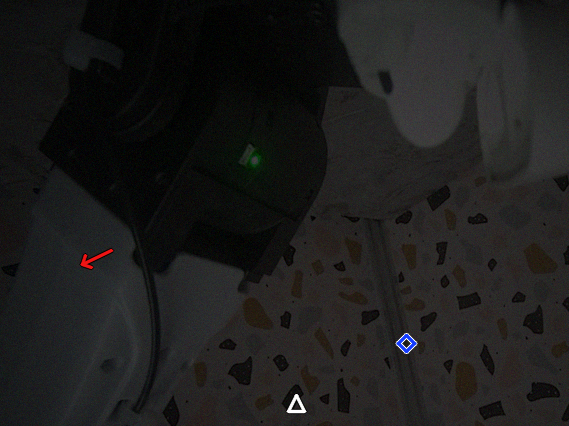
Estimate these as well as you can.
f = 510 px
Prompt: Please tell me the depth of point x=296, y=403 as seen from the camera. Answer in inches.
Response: 34.1 inches

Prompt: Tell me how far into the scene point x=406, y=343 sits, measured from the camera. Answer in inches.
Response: 38.5 inches

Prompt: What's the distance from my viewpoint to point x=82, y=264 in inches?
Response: 7.2 inches

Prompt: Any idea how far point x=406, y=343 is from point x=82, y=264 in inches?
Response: 34.6 inches

